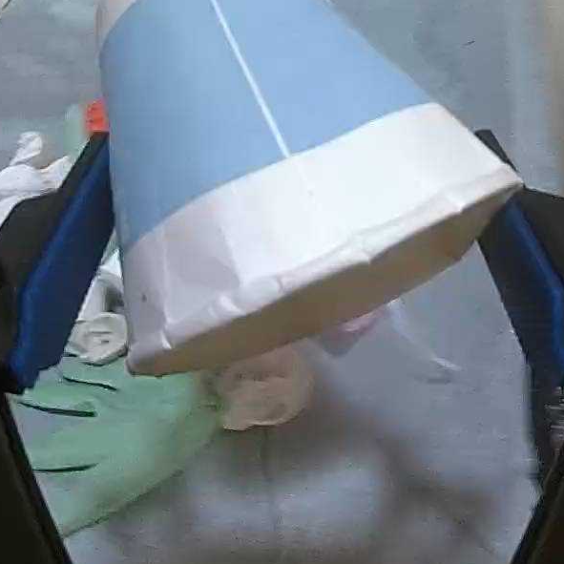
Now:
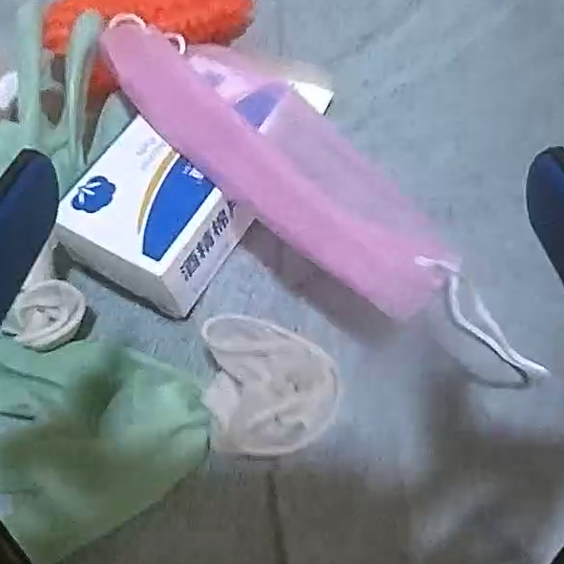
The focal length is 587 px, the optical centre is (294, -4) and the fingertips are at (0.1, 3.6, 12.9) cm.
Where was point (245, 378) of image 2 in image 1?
[243, 373]
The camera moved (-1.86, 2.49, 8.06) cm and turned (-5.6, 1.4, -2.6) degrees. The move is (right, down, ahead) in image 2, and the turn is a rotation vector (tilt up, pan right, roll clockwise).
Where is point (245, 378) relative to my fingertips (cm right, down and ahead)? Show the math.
Match in image 1: (243, 373)
Lens distortion: too large to triangulate
Depth ≈ 14.6 cm
Right of the camera ≈ -1.4 cm
Down from the camera ≈ 11.3 cm
Offset = (right, down, depth) - fingertips = (-1.4, 11.3, 14.6) - (0.1, 3.6, 12.9) = (-1.5, 7.7, 1.7) cm
Would the fingertips close on that exact spot? no
